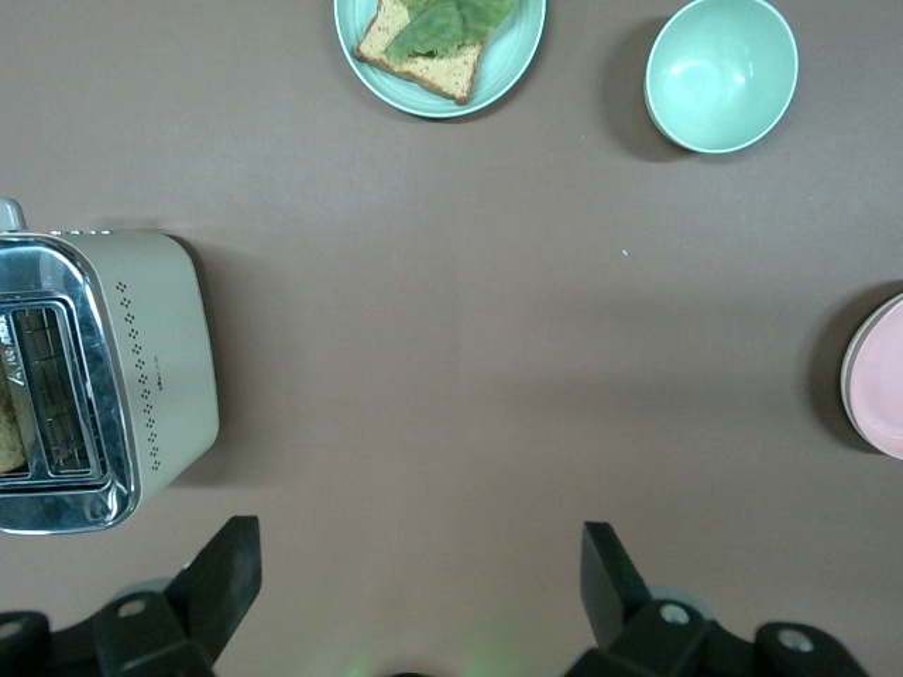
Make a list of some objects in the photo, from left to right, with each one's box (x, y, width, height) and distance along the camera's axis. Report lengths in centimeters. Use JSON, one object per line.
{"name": "white chrome toaster", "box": [0, 200, 219, 333], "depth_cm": 43.0}
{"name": "bread slice", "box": [0, 365, 25, 109], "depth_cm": 44.5}
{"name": "mint green plate", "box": [334, 0, 212, 118], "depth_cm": 52.5}
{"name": "bread slice", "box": [354, 0, 131, 106], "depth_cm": 51.7}
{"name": "mint green bowl", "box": [645, 0, 154, 154], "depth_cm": 52.3}

